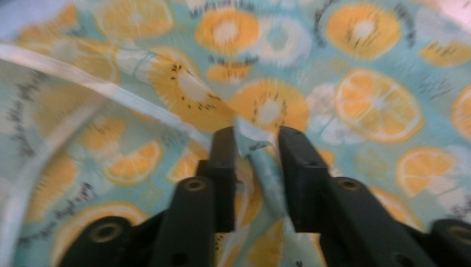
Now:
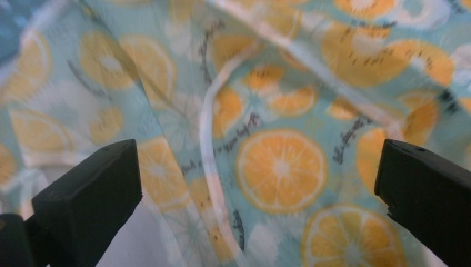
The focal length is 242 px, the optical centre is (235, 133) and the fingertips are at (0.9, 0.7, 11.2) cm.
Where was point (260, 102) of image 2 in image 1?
[95, 168]
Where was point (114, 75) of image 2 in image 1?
out of view
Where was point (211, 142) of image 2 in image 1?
[17, 233]
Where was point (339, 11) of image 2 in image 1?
[197, 46]
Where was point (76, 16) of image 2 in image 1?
out of view
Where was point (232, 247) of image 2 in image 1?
out of view
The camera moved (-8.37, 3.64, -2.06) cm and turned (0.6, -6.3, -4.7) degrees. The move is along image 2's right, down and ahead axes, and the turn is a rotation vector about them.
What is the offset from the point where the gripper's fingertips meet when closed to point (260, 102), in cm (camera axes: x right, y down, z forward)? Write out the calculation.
Same point in image 1: (95, 168)
Lens distortion: small
Corrected for the turn = (95, 168) rotated by (-0.6, 6.3, 4.7) degrees = (126, 159)
Parallax in x = 126 - 260 = -134 px
Pixels from centre = 126 - 235 = -109 px
Depth = (focal length * move right - pixels from centre * move ahead) / parallax = (242 * (-8.37) - (-109) * (-2.06)) / (-134) = (-2025.54 - 224.54) / (-134) = -2250.08 / (-134) = 16.8 cm
Right of the camera = (x - centre x) * depth / focal length = (260 - 235) * 16.8 / 242 = 1.7 cm
Down from the camera = (y - centre y) * depth / focal length = (102 - 133) * 16.8 / 242 = -2.2 cm
From the fingertips = (right, down, depth) - fingertips = (1.7, -2.2, 16.8) - (0.9, 0.7, 11.2) = (0.8, -2.9, 5.6) cm
Is that point where the fingertips would close? no
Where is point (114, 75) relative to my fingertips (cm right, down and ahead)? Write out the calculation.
Same point in image 1: out of view, so can't triangulate
Depth: about 19.2 cm
Right of the camera = (x - centre x) * depth / focal length = (114 - 235) * 19.2 / 242 = -9.6 cm
Down from the camera = (y - centre y) * depth / focal length = (75 - 133) * 19.2 / 242 = -4.6 cm
From the fingertips = (right, down, depth) - fingertips = (-9.6, -4.6, 19.2) - (0.9, 0.7, 11.2) = (-10.5, -5.3, 8.0) cm
Is that point where the fingertips would close? no
